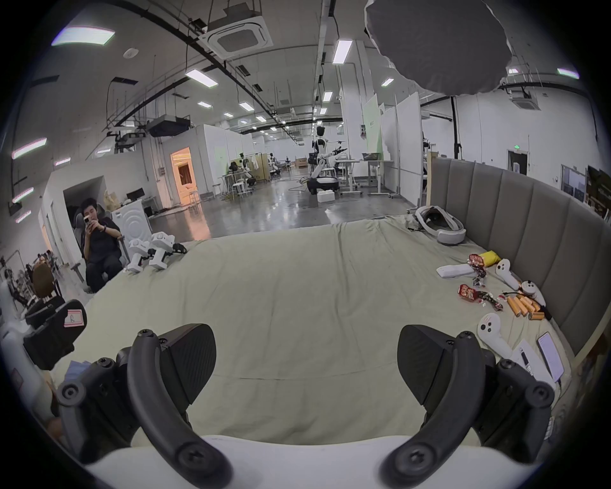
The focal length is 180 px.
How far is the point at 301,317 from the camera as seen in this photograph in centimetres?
42.6

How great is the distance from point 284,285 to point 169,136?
837.2 cm

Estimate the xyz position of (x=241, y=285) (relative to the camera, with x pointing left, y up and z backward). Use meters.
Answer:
(0.213, -0.133, -0.569)

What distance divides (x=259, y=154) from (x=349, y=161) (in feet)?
13.03

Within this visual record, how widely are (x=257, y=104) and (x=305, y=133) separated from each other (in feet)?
8.12

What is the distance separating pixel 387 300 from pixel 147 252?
1228mm

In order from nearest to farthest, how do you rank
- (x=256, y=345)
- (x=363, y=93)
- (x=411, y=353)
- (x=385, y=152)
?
(x=411, y=353), (x=256, y=345), (x=385, y=152), (x=363, y=93)

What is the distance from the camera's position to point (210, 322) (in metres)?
0.42

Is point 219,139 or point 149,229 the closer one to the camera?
point 149,229

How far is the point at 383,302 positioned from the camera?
1.415ft

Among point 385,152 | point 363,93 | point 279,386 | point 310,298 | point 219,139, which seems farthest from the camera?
point 219,139

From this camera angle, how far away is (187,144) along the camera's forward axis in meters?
5.36

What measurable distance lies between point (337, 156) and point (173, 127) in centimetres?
599.7

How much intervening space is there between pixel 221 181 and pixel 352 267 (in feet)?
22.96

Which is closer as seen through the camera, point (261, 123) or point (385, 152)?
point (385, 152)

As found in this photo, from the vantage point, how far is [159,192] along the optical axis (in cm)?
535.4

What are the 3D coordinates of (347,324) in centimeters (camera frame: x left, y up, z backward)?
(-9.7, -18.5, -38.9)

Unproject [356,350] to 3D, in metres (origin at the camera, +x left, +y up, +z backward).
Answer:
(-0.106, -0.217, -0.324)

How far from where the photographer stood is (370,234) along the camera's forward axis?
2.591 ft

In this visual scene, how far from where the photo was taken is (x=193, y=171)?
5.79 meters

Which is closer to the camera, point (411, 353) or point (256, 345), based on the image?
point (411, 353)

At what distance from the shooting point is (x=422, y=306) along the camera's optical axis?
38.9 cm

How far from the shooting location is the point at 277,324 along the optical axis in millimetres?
411
